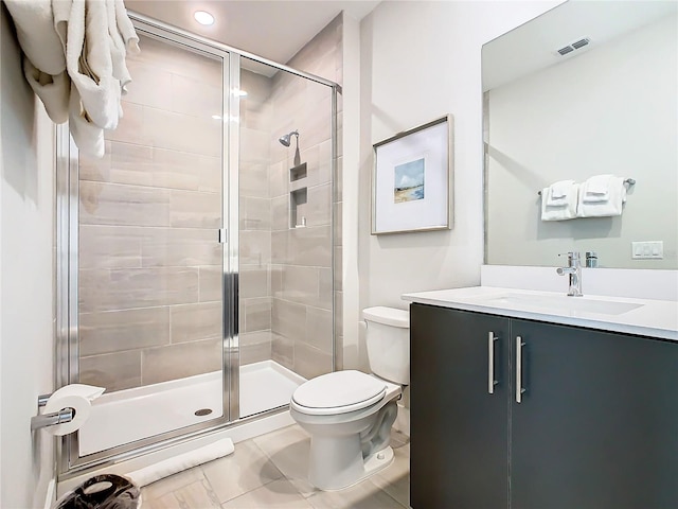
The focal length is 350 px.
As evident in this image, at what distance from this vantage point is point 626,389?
82 centimetres

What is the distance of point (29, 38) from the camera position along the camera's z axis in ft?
2.43

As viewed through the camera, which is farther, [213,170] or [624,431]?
[213,170]

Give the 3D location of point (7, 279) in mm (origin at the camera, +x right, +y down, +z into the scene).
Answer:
(-686, 52, 733)

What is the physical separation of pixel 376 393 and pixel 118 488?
1005 mm

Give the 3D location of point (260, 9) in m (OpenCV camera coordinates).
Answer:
(-0.49, -1.53, 2.21)

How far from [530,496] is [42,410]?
1.49 m

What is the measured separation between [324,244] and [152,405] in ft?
5.08

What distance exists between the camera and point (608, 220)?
1.27 m

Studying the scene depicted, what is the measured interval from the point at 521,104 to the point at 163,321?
2.53 meters

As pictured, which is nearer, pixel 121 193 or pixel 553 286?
pixel 553 286

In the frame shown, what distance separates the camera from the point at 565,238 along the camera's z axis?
4.58ft

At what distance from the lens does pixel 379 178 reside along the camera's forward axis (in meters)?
2.14

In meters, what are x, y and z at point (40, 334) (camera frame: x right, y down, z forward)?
(-0.99, 0.27, 1.17)

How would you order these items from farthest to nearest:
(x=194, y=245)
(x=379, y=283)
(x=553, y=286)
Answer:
(x=194, y=245) > (x=379, y=283) > (x=553, y=286)

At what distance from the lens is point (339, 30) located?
2.30 meters

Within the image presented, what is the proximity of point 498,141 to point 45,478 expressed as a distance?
7.30ft

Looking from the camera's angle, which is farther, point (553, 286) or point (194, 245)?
point (194, 245)

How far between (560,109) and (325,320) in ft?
5.76

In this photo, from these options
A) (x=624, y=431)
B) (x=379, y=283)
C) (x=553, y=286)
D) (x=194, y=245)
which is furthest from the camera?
(x=194, y=245)

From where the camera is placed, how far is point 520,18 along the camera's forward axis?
153 cm

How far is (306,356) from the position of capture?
2.59 m

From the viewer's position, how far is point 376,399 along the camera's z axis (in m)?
1.54
